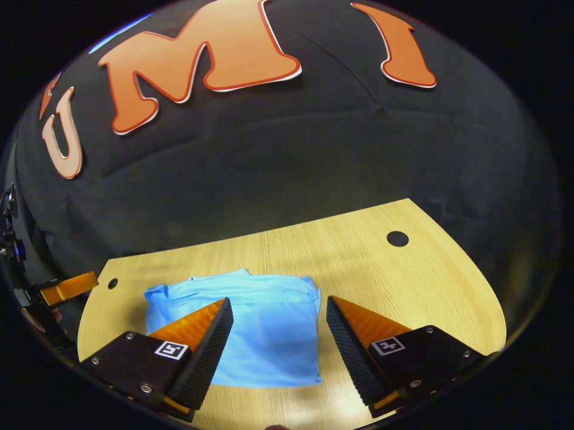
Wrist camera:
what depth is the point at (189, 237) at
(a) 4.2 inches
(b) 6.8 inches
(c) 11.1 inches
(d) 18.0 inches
(d) 18.0 inches
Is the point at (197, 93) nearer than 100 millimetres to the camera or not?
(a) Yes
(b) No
(b) No
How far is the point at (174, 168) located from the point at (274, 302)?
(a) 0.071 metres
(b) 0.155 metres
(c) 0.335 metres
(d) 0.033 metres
(c) 0.335 metres
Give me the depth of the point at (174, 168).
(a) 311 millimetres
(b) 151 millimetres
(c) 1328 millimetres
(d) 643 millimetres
(a) 311 millimetres
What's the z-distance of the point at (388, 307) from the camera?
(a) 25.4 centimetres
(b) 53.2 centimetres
(a) 25.4 centimetres
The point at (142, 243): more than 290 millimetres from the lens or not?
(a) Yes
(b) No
(a) Yes
